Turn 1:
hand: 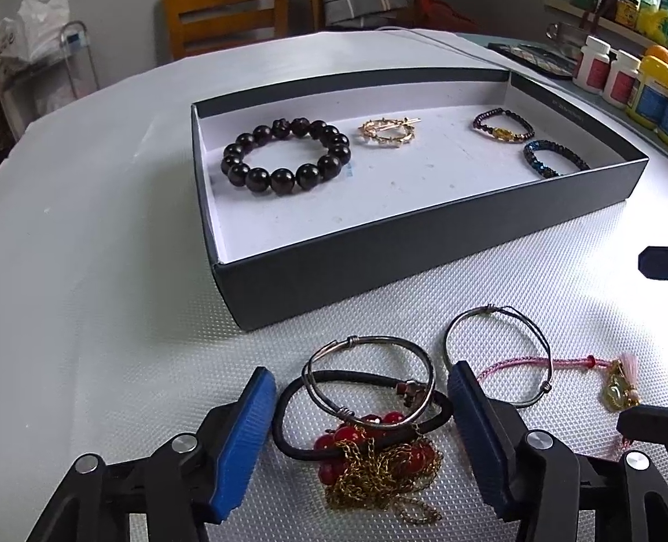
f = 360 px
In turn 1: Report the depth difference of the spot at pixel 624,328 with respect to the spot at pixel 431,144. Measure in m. -0.103 m
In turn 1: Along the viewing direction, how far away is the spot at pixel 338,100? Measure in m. 0.253 m
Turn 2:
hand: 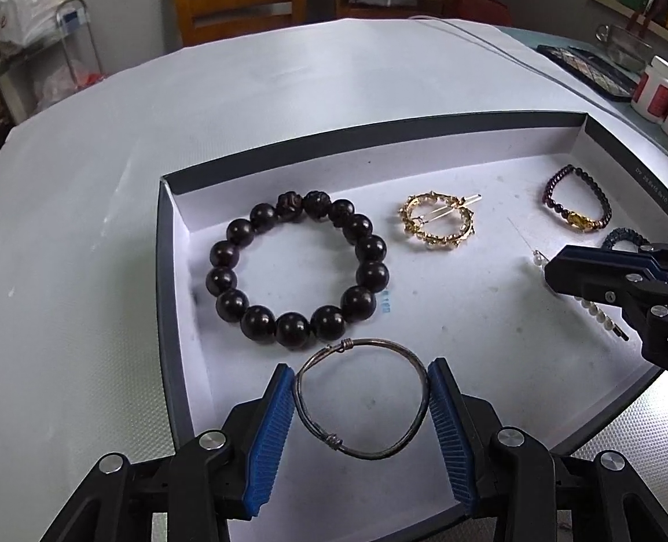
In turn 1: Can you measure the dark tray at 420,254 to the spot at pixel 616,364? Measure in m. 0.104 m
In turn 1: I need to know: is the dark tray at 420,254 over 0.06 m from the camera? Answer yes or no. yes
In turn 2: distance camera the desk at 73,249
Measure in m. 0.186 m
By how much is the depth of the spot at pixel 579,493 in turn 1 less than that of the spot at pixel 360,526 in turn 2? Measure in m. 0.048 m
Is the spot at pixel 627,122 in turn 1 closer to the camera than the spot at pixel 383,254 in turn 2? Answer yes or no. no
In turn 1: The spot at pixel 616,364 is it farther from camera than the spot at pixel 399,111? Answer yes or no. no
